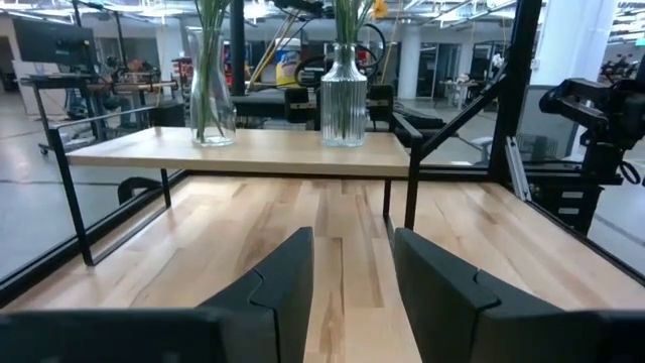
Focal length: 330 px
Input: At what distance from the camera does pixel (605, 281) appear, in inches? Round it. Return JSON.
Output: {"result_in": 14}
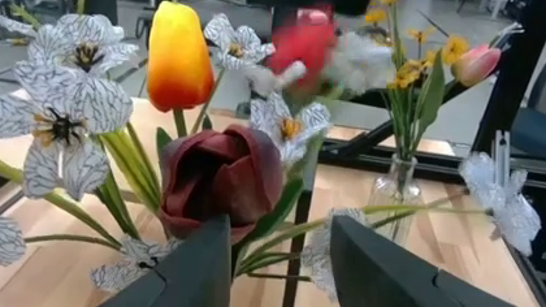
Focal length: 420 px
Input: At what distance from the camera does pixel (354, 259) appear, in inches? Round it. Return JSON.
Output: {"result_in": 3}
